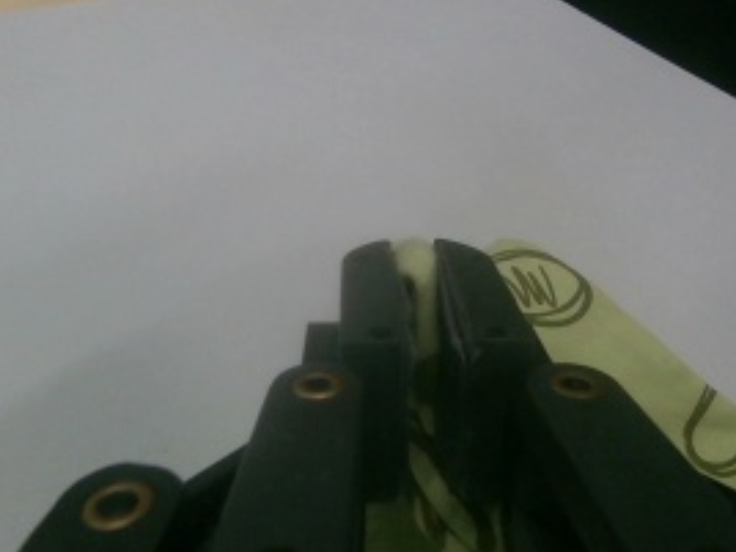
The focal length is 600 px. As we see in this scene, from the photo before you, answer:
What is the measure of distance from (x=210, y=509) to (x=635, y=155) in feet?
1.05

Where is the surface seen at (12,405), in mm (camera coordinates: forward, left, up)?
(158, 95, -35)

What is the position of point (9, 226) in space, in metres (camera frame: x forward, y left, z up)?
(0.194, 0.119, 0.016)

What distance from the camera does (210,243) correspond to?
211 millimetres

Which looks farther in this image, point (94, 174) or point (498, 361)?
point (94, 174)

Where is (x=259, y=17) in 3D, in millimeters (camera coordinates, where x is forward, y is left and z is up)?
(324, 61, 144)

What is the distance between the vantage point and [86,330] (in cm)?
17.7

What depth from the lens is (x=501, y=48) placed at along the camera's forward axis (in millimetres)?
373

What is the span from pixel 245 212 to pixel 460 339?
156 mm

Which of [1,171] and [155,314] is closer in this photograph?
[155,314]

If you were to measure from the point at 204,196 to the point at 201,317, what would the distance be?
0.184 feet

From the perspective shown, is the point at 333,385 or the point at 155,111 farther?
the point at 155,111

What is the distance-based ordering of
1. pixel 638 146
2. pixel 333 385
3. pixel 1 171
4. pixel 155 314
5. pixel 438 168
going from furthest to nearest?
pixel 638 146, pixel 438 168, pixel 1 171, pixel 155 314, pixel 333 385

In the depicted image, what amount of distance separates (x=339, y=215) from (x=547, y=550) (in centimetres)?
17.9

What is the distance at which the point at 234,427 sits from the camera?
0.559 feet

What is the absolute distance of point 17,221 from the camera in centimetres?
19.7

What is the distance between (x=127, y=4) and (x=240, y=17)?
5.8 centimetres

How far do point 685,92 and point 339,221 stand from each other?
29.3cm

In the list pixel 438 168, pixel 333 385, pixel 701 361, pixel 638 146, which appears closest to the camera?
pixel 333 385

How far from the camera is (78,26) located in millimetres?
278

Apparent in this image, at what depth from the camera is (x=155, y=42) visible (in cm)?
28.5

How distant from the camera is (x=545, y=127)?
321mm

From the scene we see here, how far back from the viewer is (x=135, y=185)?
22.0 centimetres
